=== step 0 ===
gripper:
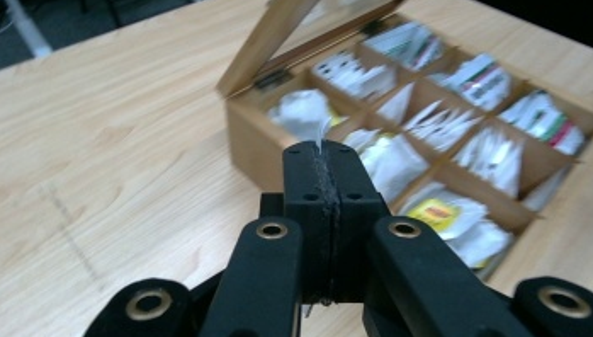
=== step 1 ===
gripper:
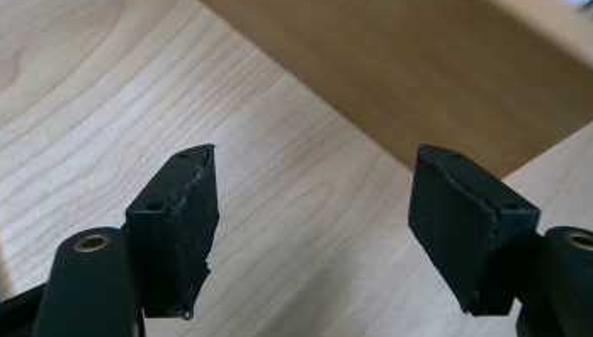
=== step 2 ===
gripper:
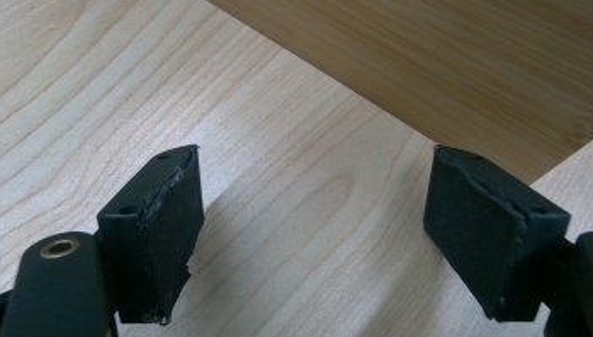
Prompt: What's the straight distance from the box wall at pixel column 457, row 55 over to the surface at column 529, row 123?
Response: ~2.4 cm.

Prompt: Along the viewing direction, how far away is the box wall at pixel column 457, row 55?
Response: ~9.1 cm.

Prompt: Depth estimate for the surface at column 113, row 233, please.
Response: ~6.4 cm.

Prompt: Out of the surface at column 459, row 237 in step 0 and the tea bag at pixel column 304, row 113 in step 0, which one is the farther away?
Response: The tea bag at pixel column 304, row 113 in step 0.

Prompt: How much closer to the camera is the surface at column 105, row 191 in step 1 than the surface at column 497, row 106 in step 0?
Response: 17.5 cm.

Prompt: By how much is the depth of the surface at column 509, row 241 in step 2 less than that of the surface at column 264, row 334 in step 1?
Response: 4.9 cm.

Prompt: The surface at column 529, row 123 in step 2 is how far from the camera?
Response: ~9.1 cm.

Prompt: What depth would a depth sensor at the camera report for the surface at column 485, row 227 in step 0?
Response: ~24.2 cm.

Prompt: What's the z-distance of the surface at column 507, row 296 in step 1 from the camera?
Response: ~7.5 cm.

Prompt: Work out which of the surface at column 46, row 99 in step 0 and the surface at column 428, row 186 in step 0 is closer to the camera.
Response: The surface at column 428, row 186 in step 0.

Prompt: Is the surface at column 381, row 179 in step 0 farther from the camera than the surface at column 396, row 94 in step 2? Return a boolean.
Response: True

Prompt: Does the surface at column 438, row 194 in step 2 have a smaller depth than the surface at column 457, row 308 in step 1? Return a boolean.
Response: True

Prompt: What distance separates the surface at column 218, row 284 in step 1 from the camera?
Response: ~12.3 cm.

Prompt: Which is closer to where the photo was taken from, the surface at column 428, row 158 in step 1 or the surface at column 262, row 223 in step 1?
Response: The surface at column 428, row 158 in step 1.

